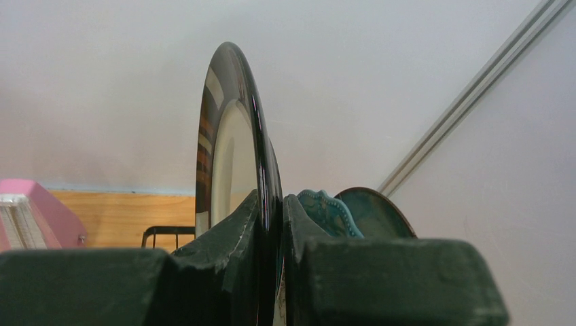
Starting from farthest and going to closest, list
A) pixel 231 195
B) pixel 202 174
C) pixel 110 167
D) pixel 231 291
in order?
pixel 110 167, pixel 202 174, pixel 231 195, pixel 231 291

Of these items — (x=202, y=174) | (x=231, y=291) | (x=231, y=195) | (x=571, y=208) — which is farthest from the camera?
(x=571, y=208)

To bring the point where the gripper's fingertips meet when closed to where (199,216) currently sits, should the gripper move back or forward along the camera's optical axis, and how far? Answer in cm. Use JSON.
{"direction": "forward", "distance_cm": 12.3}

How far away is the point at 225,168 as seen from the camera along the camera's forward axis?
21.7 cm

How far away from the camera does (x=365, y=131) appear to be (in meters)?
0.632

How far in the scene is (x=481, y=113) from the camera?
57.1cm

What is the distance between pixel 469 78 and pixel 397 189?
318 mm

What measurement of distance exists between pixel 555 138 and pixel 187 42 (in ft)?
1.929

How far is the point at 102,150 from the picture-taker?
54.3cm

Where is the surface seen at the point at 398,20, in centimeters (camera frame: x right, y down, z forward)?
(17.8, -22.2, 45.5)

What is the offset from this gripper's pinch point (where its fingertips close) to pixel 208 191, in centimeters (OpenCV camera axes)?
(-6.1, 0.9, 10.4)

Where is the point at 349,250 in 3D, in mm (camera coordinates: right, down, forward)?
(7, 10, 33)

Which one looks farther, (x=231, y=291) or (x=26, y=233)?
(x=26, y=233)

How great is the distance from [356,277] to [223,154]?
0.194 metres

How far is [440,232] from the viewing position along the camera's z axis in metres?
0.638

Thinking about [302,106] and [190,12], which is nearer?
[190,12]

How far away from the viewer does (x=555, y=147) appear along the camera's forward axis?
0.456 m

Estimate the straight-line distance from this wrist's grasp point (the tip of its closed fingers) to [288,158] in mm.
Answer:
507

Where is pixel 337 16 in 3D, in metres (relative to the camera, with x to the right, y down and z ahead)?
(0.078, -0.216, 0.434)

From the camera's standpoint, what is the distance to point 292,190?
748mm

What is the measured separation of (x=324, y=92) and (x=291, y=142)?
13.4 centimetres

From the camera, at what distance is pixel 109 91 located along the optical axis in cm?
45.8

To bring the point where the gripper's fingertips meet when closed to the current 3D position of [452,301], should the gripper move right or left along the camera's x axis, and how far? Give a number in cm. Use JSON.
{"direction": "right", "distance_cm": 2.3}

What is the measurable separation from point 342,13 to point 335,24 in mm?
18

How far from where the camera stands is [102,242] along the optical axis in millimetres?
542

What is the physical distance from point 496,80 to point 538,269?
1.111 feet
